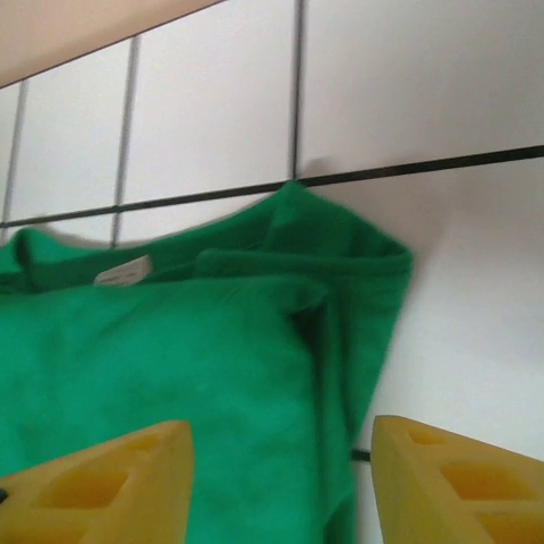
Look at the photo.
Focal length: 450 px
Along the gripper's forward direction, how far do the fingertips have left to the white neck label at (121, 273) (cm)? Answer in JSON.
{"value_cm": 12.5}
Which side would I find the white neck label at (121, 273) on relative to my fingers, left or right? Answer in JSON.
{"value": "left"}
